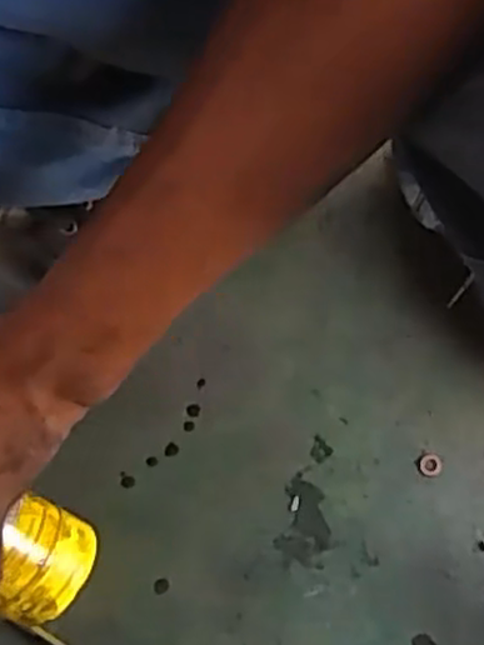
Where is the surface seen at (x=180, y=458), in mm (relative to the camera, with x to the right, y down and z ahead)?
(-38, 85, 526)

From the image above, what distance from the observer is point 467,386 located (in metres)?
0.526

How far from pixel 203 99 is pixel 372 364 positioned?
0.869ft

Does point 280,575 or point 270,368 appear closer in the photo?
point 280,575

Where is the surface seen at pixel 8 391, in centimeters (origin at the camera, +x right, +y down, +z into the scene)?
(-10.0, 3.1, 37.7)

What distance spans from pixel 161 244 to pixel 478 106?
133 mm

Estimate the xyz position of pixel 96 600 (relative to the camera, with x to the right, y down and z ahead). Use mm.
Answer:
(-85, 164, 494)

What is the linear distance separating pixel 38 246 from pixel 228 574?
0.223 metres

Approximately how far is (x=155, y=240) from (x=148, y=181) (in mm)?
22

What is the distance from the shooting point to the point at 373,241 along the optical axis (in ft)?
1.838

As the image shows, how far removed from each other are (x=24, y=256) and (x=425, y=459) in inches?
10.61

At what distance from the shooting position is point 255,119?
30.0cm

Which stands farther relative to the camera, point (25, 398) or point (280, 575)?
point (280, 575)

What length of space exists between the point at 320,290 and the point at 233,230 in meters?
0.239

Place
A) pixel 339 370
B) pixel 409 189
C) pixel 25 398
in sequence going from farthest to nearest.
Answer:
pixel 339 370 → pixel 409 189 → pixel 25 398

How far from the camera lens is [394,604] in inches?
18.84

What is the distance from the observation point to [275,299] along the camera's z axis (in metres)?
0.554

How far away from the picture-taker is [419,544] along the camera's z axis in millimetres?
492

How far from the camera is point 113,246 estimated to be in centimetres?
34.4

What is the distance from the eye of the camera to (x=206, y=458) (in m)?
0.525

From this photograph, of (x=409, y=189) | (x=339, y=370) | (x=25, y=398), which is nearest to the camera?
(x=25, y=398)

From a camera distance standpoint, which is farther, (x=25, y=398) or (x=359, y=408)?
(x=359, y=408)

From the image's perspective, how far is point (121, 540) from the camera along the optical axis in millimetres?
509
